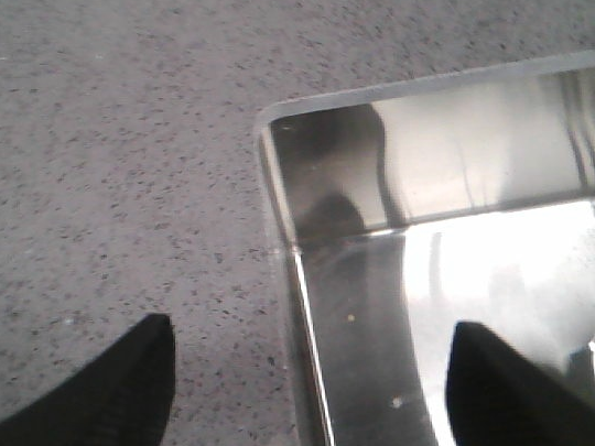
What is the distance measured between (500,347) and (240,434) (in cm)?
15.6

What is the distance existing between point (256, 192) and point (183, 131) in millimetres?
54

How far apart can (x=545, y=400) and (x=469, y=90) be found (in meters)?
0.244

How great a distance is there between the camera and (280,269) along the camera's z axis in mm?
261

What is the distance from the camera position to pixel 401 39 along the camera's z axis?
314 millimetres

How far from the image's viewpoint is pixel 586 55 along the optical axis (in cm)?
30.8

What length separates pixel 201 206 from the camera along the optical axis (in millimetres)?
272

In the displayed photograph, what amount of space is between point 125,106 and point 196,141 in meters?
0.047

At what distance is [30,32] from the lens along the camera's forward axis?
0.316 metres

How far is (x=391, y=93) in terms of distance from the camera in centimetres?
29.9

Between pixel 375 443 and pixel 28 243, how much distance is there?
29.5 centimetres

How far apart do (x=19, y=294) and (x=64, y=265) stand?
2.3 centimetres

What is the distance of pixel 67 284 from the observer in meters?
0.256

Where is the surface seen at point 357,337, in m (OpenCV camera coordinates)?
(0.049, 0.094, 0.458)

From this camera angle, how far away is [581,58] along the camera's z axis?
1.007 feet

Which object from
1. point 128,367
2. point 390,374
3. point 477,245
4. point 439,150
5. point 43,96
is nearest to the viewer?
point 128,367

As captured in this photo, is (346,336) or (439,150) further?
(346,336)

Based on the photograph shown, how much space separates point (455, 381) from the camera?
0.117 m

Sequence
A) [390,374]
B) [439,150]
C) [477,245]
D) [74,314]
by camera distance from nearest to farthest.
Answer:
1. [74,314]
2. [439,150]
3. [390,374]
4. [477,245]

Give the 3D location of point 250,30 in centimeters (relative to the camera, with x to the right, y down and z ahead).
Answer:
(-2.8, -11.4, 31.7)

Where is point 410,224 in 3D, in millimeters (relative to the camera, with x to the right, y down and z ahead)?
(101, 1, 494)

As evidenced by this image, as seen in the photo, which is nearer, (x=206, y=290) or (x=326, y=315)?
(x=206, y=290)

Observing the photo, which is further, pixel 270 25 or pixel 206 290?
pixel 270 25
